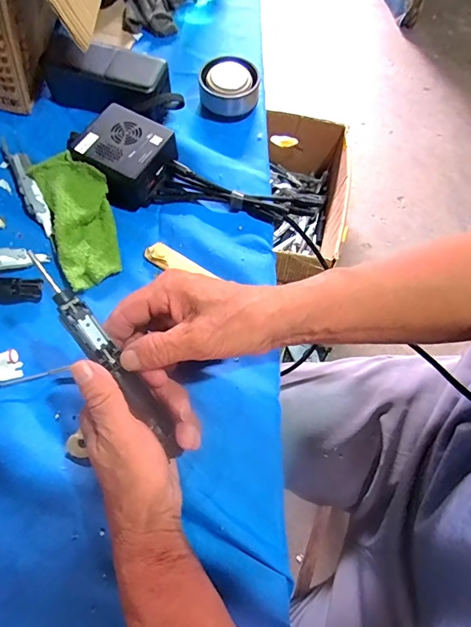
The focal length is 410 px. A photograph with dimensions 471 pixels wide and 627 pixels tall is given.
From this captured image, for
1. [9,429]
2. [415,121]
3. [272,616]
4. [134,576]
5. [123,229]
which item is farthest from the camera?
[415,121]

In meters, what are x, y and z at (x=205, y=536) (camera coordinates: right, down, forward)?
(-0.022, 0.167, 0.305)

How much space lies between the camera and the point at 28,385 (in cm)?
33.8

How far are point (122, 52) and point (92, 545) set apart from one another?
1.509 feet

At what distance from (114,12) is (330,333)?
522mm

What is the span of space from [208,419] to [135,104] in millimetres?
341

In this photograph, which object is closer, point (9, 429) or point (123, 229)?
point (9, 429)

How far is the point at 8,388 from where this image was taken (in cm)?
33.6

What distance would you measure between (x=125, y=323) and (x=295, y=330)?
0.399 ft

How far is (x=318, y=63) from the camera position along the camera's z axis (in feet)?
5.60

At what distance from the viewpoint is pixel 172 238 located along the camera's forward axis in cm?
40.0

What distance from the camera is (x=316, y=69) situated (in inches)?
66.29

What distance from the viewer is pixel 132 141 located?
0.39 metres

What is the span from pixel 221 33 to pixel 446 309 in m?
0.46

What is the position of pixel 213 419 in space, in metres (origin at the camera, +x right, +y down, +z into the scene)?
(-0.019, 0.088, 0.336)

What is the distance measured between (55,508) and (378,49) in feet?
5.28

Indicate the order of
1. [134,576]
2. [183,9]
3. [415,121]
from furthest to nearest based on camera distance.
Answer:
[415,121] → [183,9] → [134,576]

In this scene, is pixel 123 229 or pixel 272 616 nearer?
pixel 272 616

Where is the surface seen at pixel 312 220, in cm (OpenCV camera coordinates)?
(21.4, -25.9, 112.6)

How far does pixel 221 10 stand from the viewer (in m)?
0.53

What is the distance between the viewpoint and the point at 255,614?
0.934 feet

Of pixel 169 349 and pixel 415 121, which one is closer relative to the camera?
pixel 169 349

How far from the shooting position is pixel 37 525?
0.985 ft
